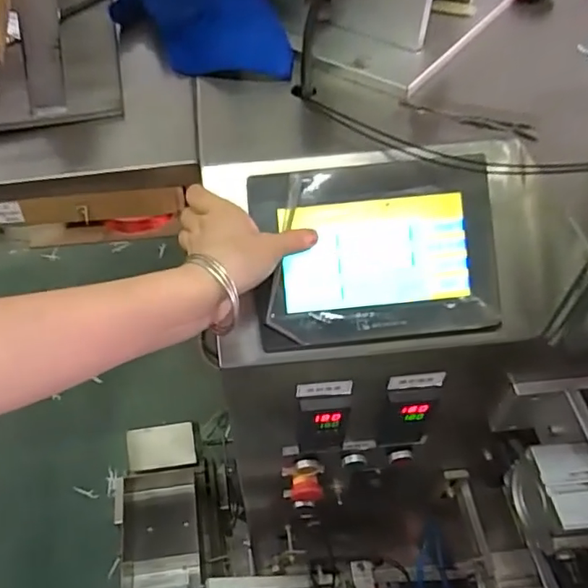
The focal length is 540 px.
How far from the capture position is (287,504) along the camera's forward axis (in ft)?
2.81

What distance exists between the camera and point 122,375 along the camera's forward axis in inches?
57.12

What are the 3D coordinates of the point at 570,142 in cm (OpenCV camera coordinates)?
(23.6, -12.8, 50.8)

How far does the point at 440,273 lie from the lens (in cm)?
47.4

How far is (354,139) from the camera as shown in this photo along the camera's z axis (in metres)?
0.49

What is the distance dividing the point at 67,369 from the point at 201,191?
0.616 ft

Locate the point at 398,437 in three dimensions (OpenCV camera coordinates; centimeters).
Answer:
(11.2, 15.8, 58.6)

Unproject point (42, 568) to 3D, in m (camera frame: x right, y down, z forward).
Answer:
(-0.605, 0.660, 1.200)

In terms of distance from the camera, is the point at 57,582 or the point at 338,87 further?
the point at 57,582

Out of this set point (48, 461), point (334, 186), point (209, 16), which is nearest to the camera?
point (334, 186)

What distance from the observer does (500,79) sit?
1.848ft

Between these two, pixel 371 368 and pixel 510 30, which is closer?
pixel 371 368

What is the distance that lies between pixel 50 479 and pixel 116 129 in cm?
114.1

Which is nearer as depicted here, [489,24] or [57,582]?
[489,24]

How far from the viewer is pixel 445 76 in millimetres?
558

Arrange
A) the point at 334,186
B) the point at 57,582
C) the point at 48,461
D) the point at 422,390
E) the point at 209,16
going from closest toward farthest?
1. the point at 334,186
2. the point at 422,390
3. the point at 209,16
4. the point at 57,582
5. the point at 48,461

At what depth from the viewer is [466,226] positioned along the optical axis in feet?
1.56

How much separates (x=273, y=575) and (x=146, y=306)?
25.00 inches

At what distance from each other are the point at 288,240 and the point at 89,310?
171mm

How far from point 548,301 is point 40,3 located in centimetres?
48.9

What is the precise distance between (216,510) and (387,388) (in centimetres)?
61.9

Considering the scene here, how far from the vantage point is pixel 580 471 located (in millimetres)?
478

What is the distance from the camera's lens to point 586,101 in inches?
21.44
